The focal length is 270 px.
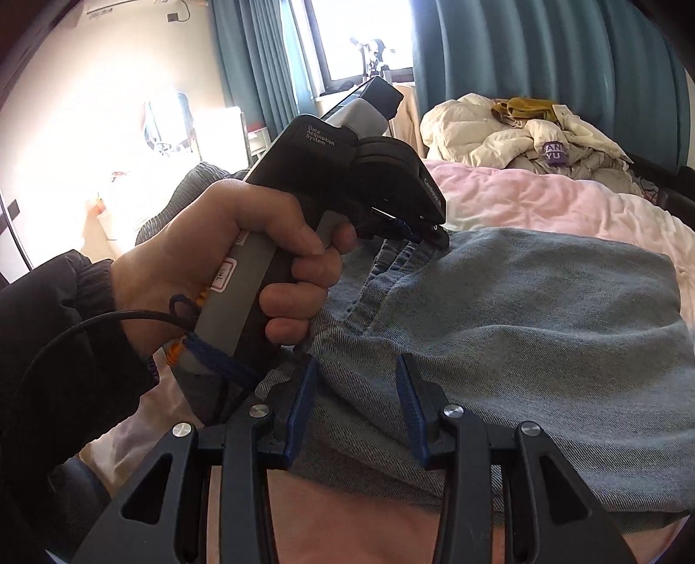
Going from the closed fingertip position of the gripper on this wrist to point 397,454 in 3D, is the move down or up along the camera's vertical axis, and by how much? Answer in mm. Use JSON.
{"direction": "down", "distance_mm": 38}

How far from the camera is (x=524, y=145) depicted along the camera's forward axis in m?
0.671

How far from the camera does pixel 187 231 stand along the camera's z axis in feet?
0.375

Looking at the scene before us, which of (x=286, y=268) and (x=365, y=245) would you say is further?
(x=365, y=245)

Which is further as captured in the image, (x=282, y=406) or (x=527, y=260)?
(x=527, y=260)

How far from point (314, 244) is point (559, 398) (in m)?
0.160

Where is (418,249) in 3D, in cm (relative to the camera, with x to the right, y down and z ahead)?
(5.5, -3.5, 21.9)

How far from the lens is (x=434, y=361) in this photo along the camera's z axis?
0.137 meters

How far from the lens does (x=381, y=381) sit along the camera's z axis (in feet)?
0.418

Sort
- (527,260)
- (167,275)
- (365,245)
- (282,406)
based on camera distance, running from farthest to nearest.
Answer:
(365,245) → (527,260) → (167,275) → (282,406)

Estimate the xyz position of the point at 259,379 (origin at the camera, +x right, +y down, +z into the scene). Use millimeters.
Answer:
(-48, 46, 124)

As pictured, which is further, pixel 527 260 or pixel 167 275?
pixel 527 260

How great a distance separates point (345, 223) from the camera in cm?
15.6

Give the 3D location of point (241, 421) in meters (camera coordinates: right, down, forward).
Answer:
(-0.035, 0.041, 0.071)

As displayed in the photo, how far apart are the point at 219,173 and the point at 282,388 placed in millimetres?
355

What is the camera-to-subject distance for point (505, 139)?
710 millimetres

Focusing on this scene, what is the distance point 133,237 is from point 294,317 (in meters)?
1.286

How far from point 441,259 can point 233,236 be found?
0.151 metres

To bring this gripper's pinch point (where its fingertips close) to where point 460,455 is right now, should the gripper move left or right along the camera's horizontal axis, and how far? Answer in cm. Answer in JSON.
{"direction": "right", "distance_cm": 2.8}

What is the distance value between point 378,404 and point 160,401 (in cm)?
19.0

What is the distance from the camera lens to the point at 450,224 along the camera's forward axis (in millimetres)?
309

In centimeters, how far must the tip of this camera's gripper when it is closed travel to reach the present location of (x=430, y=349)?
4.8

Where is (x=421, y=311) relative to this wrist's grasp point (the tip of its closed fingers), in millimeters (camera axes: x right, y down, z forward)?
(43, -23, 39)

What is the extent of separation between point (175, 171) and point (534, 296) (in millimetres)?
1591

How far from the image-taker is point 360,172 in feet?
0.423

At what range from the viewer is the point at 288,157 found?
111 millimetres

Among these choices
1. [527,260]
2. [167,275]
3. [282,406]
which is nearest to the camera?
[282,406]
